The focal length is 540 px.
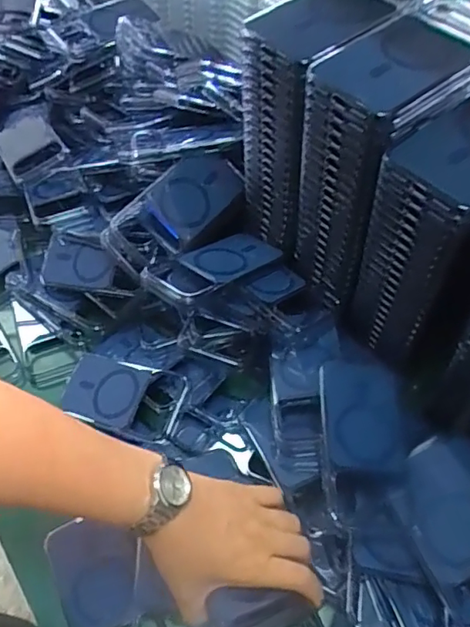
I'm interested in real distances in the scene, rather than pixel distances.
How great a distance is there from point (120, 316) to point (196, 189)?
0.16 metres

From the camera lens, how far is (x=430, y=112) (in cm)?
40.5

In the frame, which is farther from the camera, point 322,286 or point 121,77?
point 121,77

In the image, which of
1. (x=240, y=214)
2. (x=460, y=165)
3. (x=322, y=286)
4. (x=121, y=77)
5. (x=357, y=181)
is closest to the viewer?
(x=460, y=165)

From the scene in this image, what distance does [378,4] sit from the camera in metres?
0.45

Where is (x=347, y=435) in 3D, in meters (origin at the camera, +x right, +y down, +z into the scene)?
(0.098, 0.106, 0.470)

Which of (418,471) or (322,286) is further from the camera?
(322,286)

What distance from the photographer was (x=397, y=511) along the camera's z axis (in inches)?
17.69

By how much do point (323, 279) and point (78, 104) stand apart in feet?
1.49

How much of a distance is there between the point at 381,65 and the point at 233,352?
0.28 m

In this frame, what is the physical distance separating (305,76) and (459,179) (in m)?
0.14

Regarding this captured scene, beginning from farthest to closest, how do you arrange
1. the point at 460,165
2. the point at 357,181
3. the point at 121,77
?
the point at 121,77, the point at 357,181, the point at 460,165

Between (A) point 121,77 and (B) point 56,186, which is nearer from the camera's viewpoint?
(B) point 56,186

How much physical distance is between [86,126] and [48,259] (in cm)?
20.4

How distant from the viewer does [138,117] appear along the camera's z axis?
675 millimetres

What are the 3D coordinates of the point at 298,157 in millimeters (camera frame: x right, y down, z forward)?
(56, -139, 489)

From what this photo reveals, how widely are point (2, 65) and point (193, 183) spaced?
42.9cm

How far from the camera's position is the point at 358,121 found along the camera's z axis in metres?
0.39

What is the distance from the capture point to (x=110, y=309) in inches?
23.63

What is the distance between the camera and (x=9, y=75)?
0.81 m

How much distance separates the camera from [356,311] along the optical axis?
0.52m

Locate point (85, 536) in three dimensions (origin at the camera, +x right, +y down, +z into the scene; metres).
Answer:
(-0.141, 0.210, 0.501)

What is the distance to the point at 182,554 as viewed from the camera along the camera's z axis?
0.37m
